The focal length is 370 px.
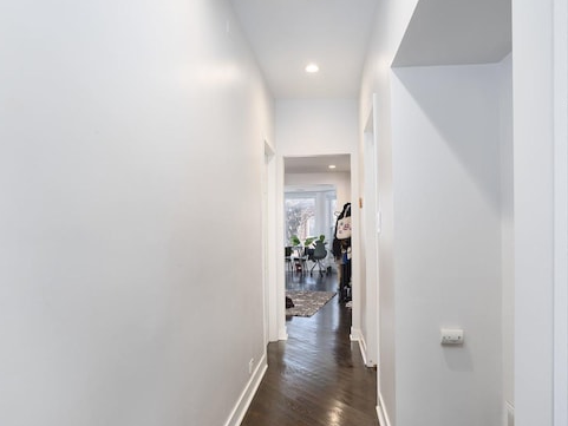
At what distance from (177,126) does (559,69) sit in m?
1.31

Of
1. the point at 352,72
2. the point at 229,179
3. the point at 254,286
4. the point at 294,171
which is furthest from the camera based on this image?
the point at 294,171

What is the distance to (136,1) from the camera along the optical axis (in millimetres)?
1261

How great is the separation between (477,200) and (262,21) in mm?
1988

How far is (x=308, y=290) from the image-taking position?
24.4 feet

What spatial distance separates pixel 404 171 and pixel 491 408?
1.33 meters

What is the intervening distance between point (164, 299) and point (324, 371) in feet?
7.41

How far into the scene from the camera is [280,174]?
4.21m

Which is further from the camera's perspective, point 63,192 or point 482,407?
point 482,407

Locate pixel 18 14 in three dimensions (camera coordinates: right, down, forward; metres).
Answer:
(-0.53, -0.39, 0.76)

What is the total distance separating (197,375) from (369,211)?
2172 millimetres

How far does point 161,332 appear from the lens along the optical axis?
1.32m

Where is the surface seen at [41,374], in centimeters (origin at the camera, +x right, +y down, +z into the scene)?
(-52, 35, 76)

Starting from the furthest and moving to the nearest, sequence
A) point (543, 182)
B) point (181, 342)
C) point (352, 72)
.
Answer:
point (352, 72) → point (181, 342) → point (543, 182)

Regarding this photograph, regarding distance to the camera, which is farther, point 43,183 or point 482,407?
point 482,407

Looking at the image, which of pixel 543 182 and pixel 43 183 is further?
pixel 43 183

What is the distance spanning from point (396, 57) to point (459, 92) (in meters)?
0.39

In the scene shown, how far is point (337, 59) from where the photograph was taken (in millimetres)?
3422

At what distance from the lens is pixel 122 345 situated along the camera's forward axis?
1.07 meters

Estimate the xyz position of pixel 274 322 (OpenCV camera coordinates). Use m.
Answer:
(-0.11, 1.26, 4.08)

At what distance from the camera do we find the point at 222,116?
223 cm

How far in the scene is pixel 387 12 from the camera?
2.17 metres

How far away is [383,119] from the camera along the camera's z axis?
230 cm
